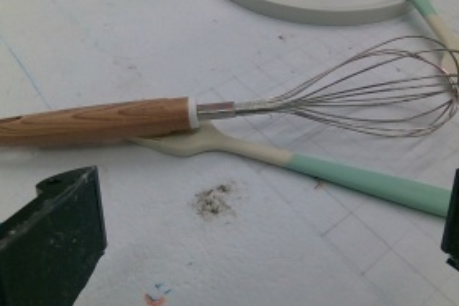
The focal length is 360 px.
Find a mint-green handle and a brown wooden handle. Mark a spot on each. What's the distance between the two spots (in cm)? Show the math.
Mint-green handle: pixel (417, 195), depth ≈ 17.2 cm
Brown wooden handle: pixel (154, 117), depth ≈ 18.5 cm
Offset in the image plane ≈ 13.6 cm
Depth offset = 18.5 - 17.2 = 1.3 cm
Total distance = √(offset in the image plane² + depth offset²) = √(13.6² + 1.3²) = 13.7 cm
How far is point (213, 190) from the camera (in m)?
0.18
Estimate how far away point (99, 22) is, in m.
0.29
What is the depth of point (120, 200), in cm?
17.7
